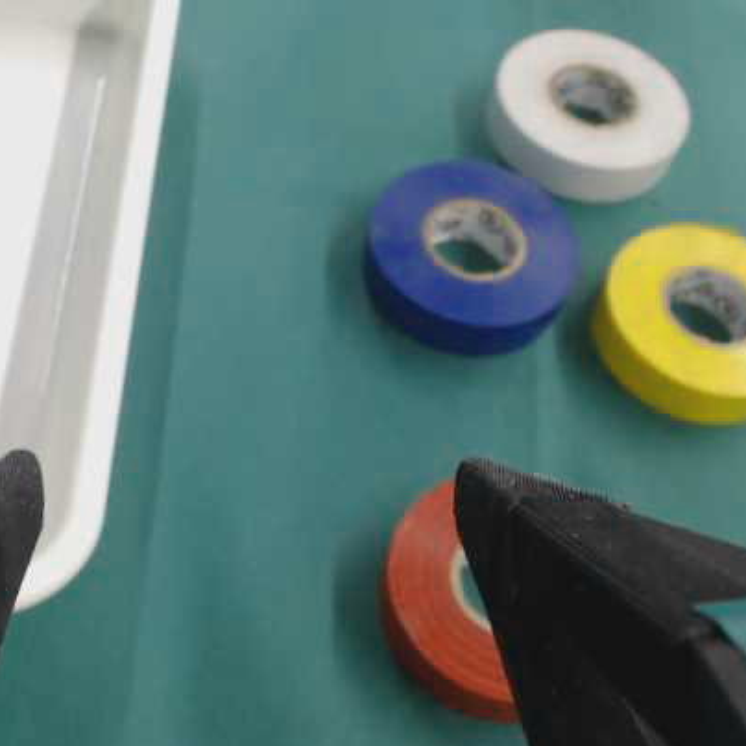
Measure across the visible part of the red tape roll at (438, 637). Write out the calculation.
Physical size ~ 5.9 cm
Edges: (406, 513), (462, 712)
Size in the image = sqrt((462 - 406)**2 + (712 - 513)**2) = 207 px
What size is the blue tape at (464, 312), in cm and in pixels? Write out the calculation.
Physical size ~ 7.2 cm
Edges: (372, 217), (564, 299)
Size in the image = sqrt((564 - 372)**2 + (299 - 217)**2) = 209 px
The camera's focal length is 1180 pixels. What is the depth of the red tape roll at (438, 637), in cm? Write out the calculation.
Distance = focal length * physical size / size in the image = 1180 * 5.9 / 207 = 33.6 cm
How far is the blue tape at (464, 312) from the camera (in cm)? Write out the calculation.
Distance = focal length * physical size / size in the image = 1180 * 7.2 / 209 = 40.7 cm
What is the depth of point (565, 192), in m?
0.446
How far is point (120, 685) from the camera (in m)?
0.333
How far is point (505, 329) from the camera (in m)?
0.394
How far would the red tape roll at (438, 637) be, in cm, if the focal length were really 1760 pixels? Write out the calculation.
Distance = focal length * physical size / size in the image = 1760 * 5.9 / 207 = 50.2 cm
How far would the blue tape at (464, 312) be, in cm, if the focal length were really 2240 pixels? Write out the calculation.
Distance = focal length * physical size / size in the image = 2240 * 7.2 / 209 = 77.2 cm
